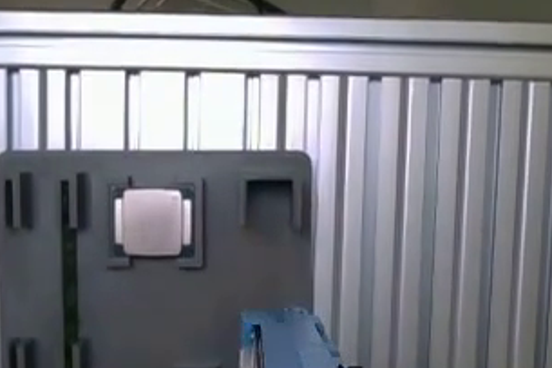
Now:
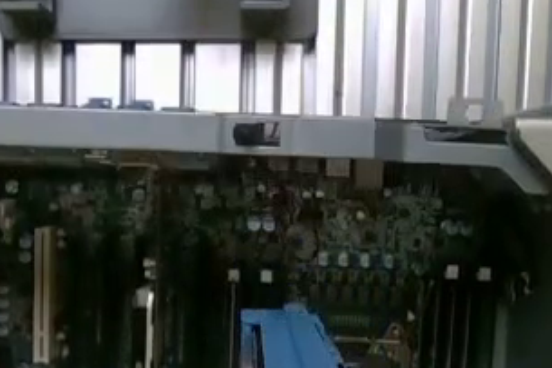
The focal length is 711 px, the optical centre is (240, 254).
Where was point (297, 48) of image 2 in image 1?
out of view
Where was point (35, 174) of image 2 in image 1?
out of view
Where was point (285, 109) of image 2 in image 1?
out of view
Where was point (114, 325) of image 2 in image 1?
out of view
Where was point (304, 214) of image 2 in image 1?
out of view
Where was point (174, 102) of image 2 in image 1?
out of view
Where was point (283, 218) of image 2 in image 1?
out of view
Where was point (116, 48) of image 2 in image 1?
out of view
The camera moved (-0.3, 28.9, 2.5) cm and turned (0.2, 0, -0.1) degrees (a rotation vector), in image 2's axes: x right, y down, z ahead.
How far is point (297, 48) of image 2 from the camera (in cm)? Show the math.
In image 1: out of view, so can't triangulate
Estimated depth ≈ 46.1 cm
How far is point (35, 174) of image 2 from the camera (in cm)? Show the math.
In image 1: out of view, so can't triangulate
Estimated depth ≈ 45.2 cm
